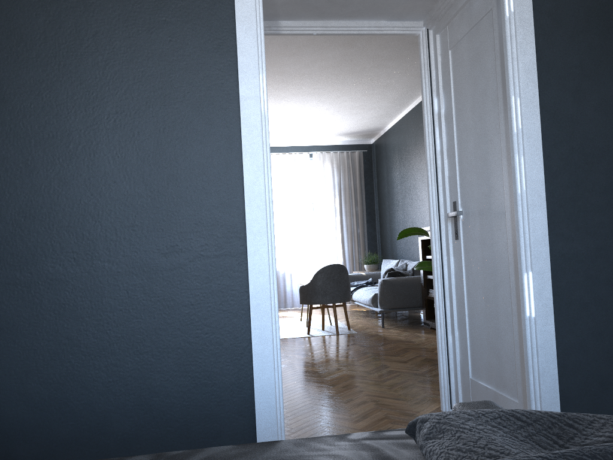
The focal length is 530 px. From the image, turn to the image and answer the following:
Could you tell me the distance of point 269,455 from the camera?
90 centimetres

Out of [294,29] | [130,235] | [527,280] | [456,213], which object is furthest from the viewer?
[294,29]

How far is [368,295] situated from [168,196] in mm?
5263

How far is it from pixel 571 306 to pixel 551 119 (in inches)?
29.7

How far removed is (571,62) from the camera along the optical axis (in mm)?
2153

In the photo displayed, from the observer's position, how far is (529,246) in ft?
6.82

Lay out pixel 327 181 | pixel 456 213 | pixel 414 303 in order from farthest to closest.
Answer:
pixel 327 181
pixel 414 303
pixel 456 213

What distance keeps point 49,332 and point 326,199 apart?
7907mm

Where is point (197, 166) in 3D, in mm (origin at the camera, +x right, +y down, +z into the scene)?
(-401, -263, 1950)

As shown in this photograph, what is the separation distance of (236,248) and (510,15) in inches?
56.1

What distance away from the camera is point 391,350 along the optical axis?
16.2ft

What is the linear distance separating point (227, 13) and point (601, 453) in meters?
1.86

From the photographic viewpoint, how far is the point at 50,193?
1.88 metres

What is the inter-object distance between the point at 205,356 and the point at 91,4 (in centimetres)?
134

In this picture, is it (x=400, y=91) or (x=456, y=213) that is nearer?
(x=456, y=213)

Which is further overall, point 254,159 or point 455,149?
point 455,149

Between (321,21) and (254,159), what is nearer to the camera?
(254,159)

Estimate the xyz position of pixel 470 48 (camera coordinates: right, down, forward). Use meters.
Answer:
(0.81, -0.94, 2.63)

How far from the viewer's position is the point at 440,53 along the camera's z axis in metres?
2.98

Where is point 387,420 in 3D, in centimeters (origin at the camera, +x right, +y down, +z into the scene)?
(44, 99, 290)

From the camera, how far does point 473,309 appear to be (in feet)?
8.99

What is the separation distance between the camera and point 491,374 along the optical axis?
2584mm

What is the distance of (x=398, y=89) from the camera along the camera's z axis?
22.5 feet
